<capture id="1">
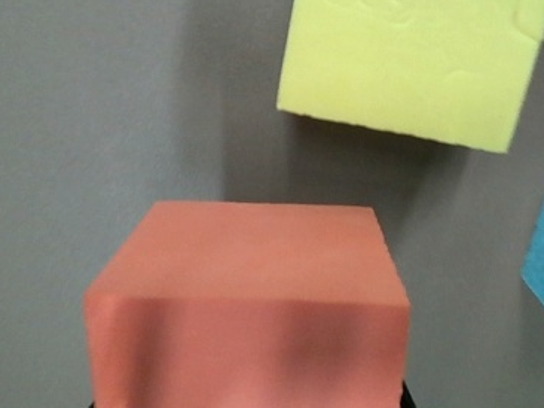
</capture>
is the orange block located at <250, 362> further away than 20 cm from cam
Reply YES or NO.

NO

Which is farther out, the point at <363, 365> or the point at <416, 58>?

the point at <416, 58>

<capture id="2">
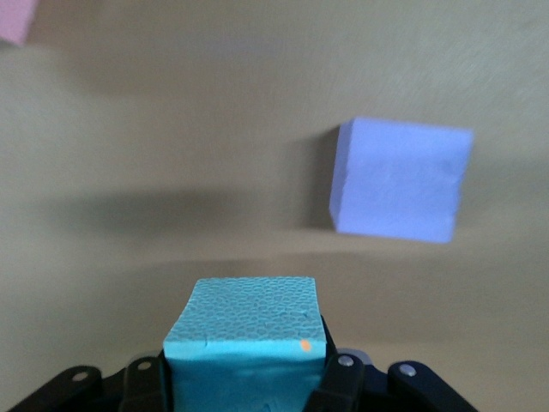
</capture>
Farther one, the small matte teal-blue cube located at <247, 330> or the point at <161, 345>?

the point at <161, 345>

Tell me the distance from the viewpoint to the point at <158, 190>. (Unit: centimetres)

24.1 cm

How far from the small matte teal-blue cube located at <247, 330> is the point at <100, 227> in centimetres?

18.0 cm

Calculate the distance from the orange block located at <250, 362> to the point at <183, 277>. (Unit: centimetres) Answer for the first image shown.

2.1 cm

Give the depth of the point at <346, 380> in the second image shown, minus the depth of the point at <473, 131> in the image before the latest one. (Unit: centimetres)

-4.1 cm

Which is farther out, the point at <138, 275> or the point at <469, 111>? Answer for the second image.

the point at <138, 275>

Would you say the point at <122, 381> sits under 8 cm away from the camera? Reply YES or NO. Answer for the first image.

NO

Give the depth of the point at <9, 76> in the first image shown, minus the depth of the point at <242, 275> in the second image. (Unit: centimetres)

-4.7 cm

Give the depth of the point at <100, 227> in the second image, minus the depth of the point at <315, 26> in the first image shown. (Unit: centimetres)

11.7 cm

